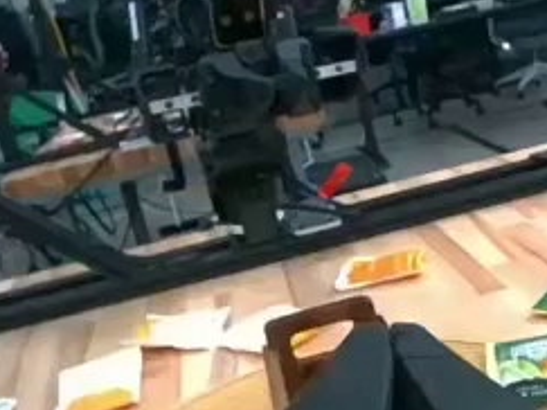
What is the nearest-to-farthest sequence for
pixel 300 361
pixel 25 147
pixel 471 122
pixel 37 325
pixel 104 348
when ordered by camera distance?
pixel 300 361 → pixel 104 348 → pixel 37 325 → pixel 25 147 → pixel 471 122

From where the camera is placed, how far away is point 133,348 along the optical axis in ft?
2.04

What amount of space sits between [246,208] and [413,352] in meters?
0.66

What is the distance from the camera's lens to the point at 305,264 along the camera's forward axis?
72.8 cm

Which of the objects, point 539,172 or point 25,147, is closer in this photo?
point 539,172

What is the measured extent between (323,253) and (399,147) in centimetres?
423.1

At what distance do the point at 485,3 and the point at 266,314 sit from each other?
4.34 metres

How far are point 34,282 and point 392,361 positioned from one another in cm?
79.3

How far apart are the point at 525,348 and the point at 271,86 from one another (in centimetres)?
26.3

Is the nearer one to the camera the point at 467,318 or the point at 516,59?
the point at 467,318

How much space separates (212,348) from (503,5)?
14.426 feet

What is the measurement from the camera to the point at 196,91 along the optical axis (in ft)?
1.85

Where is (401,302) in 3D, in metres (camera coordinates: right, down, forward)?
(0.105, 0.079, 0.587)

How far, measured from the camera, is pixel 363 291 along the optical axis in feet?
2.07

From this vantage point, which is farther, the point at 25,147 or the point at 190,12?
the point at 25,147

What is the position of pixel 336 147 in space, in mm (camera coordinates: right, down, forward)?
(449, -396, 5106)

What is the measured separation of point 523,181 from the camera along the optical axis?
0.78 metres

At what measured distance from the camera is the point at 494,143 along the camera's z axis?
4.35 m

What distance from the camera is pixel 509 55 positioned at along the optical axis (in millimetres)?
5291

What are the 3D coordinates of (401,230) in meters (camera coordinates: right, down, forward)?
(0.135, 0.027, 0.757)

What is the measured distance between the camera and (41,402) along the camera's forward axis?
22.58 inches

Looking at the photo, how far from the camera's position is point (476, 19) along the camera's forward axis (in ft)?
14.57

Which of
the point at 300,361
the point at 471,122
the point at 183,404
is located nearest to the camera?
the point at 300,361
